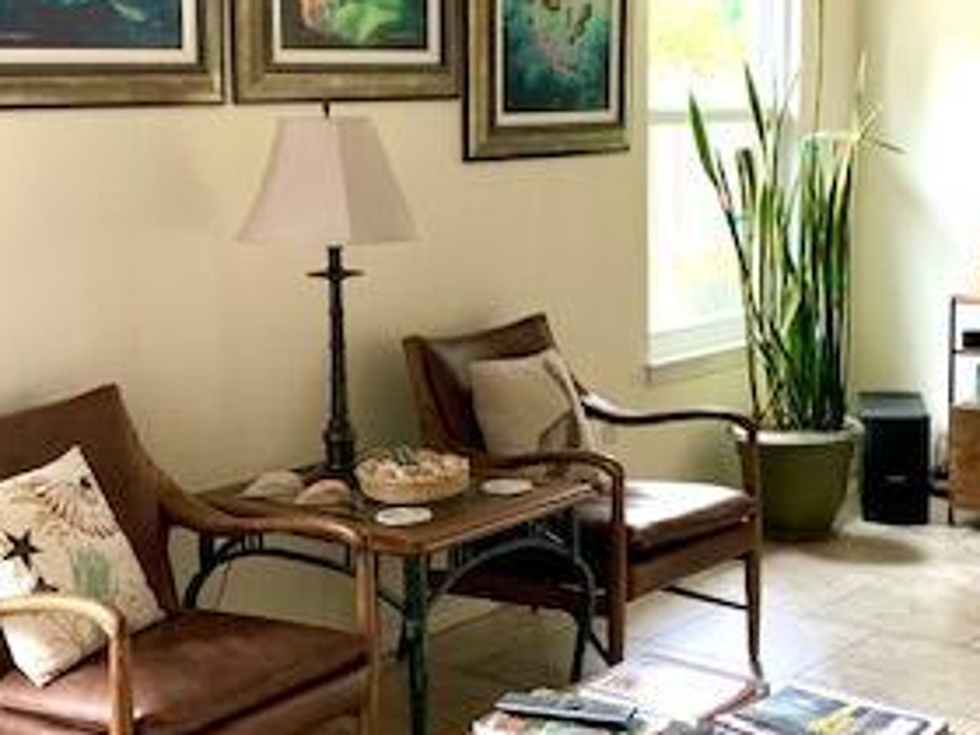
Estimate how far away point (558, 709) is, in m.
2.670
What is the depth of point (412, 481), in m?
3.812
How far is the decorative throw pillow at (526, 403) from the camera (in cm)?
435.5
